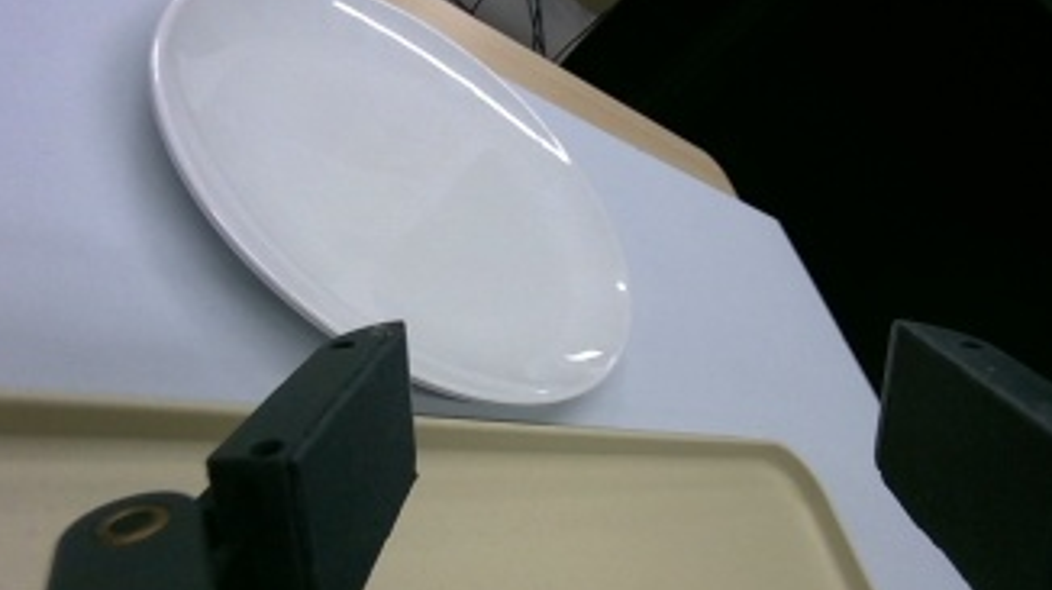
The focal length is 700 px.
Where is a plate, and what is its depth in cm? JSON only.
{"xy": [395, 172], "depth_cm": 27.3}
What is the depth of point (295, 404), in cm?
7.5
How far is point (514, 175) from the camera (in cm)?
33.6
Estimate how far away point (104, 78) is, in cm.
20.1
